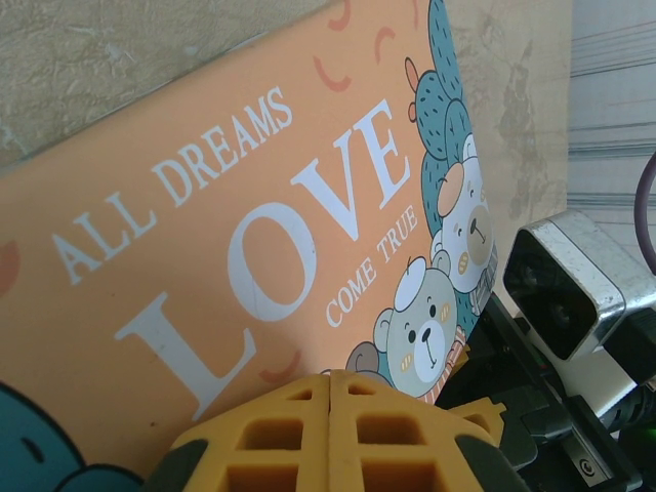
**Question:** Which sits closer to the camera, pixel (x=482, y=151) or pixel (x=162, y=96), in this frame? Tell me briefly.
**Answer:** Pixel (x=162, y=96) is in front.

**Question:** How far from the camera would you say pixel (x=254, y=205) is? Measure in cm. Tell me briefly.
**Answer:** 7.6 cm from the camera.

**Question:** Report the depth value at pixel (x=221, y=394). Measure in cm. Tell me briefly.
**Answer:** About 7.3 cm.

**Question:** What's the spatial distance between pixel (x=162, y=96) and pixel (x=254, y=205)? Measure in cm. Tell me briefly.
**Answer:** It's about 2.4 cm.

